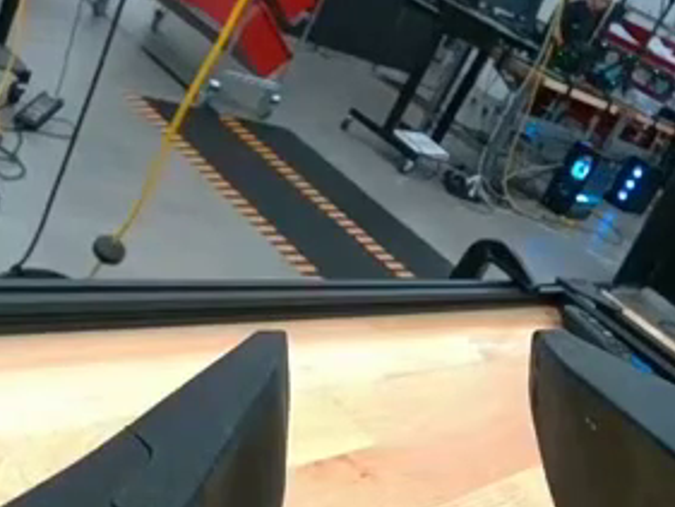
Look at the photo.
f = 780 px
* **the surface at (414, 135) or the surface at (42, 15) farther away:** The surface at (414, 135).
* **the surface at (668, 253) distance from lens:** 13 feet.
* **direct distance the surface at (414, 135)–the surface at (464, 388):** 14 feet.
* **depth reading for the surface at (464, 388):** 2 feet.
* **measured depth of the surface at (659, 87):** 16 feet.
